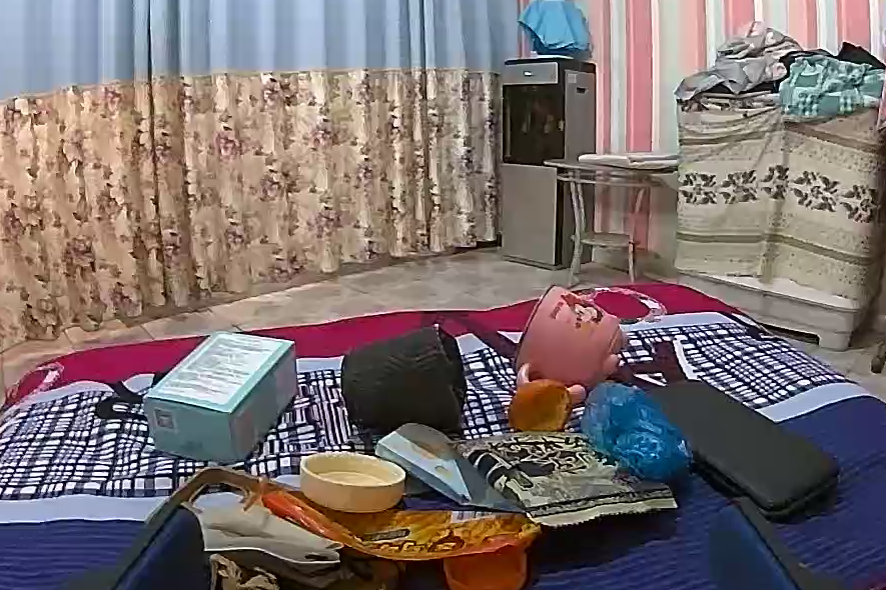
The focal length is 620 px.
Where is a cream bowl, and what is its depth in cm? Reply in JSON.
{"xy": [353, 482], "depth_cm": 35.0}
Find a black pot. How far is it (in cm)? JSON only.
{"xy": [403, 379], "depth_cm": 39.0}
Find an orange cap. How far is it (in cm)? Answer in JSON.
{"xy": [486, 575], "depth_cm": 27.5}
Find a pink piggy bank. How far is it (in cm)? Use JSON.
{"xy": [569, 334], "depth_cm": 45.5}
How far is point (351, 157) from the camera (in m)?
2.688
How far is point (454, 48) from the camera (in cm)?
281.2
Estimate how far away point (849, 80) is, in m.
1.616
